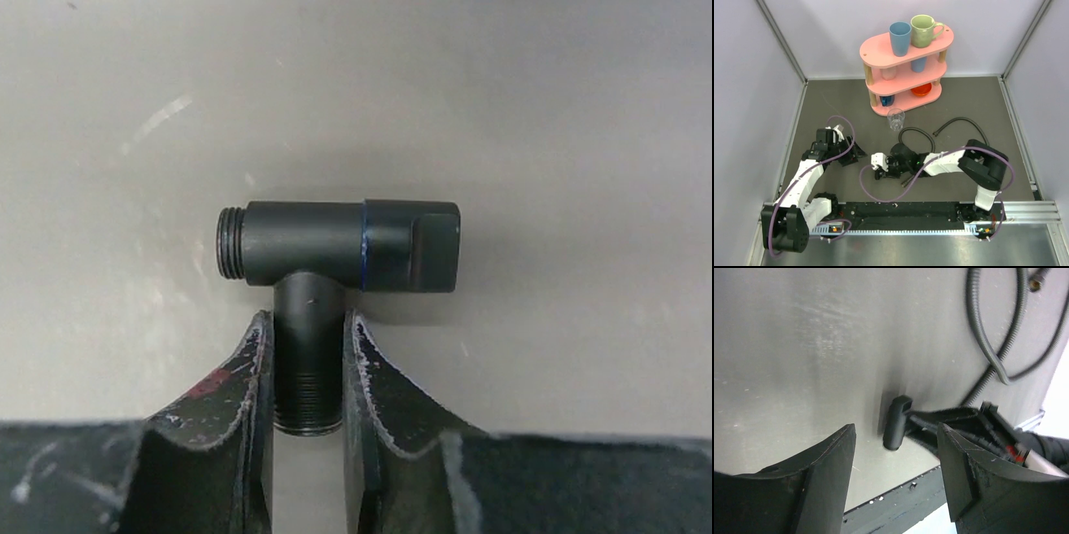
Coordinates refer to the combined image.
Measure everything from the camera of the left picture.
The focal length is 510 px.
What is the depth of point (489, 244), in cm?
16.3
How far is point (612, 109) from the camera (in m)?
0.168
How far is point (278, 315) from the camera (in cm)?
13.6
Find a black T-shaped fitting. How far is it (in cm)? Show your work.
Pixel: (342, 243)
Endpoints: (337, 204), (340, 420)
Span in pixels = sqrt((340 - 337)**2 + (420 - 204)**2) = 216 px
True span ~ 5.9 cm
Depth = focal length * true span / span in pixels = 510 * 5.9 / 216 = 13.9 cm
